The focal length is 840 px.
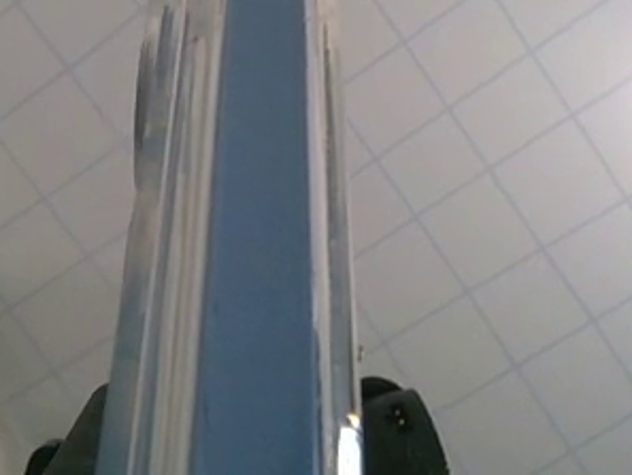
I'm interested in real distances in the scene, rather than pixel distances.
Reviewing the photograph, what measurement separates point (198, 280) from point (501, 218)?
0.690 metres

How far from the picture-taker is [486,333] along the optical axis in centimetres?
75.9

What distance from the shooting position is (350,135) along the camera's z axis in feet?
2.299

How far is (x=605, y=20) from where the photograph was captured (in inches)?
26.98

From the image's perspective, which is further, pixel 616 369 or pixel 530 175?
pixel 616 369

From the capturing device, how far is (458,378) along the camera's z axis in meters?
0.770

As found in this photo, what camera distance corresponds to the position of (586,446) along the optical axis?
794mm

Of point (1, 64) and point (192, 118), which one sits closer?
point (192, 118)

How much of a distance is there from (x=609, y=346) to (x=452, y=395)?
0.449 feet

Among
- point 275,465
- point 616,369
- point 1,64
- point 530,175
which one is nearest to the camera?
point 275,465

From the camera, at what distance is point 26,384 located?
2.463ft

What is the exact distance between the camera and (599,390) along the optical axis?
0.779 metres

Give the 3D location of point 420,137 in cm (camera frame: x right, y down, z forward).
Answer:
(8.4, -8.3, 70.5)

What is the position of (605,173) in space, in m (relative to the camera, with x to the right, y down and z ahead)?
(0.232, -0.054, 0.722)

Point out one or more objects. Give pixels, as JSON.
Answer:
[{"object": "clear phone case", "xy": [152, 329]}]

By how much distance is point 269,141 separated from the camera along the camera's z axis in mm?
65

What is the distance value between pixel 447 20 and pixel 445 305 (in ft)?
0.789
